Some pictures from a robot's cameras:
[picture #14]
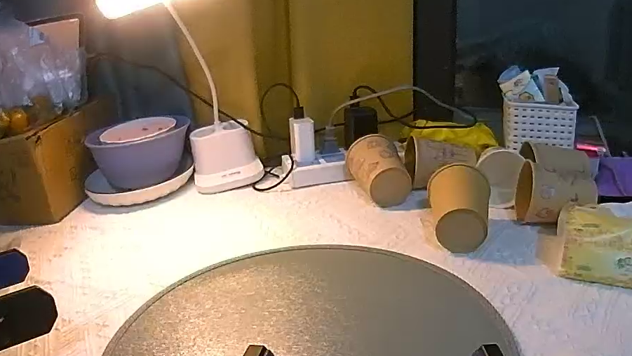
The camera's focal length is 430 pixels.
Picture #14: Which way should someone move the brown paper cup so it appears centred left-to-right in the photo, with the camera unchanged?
left
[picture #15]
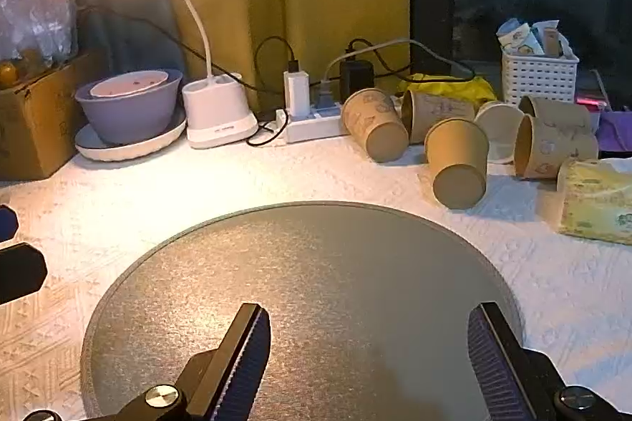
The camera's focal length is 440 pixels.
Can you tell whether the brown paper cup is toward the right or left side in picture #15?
right
